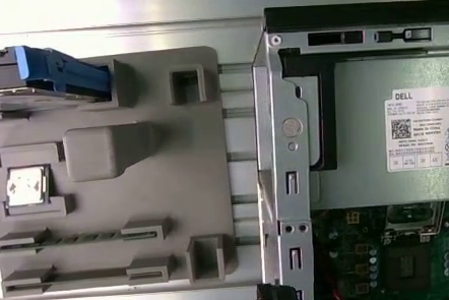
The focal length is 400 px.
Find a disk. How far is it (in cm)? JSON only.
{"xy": [20, 73], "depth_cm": 19.5}
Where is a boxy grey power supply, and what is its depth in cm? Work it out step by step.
Location: (432, 130)
Edges: (431, 50), (441, 199)
Apparent span = √((441 - 431)² + (199 - 50)²) = 149 px
Physical span ≈ 7.8 cm
Distance = focal length × physical span / apparent span = 400 × 7.8 / 149 = 20.9 cm
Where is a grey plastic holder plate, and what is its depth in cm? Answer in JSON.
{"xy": [128, 205], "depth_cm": 36.2}
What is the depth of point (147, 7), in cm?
35.2
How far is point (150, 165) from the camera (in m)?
0.359
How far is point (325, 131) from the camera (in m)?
0.195
